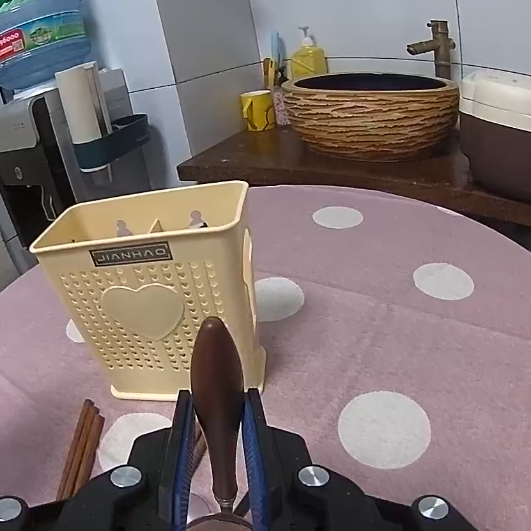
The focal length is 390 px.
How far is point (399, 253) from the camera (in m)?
0.426
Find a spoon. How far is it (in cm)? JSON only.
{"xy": [225, 528], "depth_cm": 10.9}
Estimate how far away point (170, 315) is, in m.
0.258
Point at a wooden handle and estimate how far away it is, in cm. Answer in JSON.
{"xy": [218, 384], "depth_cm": 11.2}
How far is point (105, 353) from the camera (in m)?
0.303
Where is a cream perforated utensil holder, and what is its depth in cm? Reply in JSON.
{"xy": [144, 266], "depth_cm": 23.5}
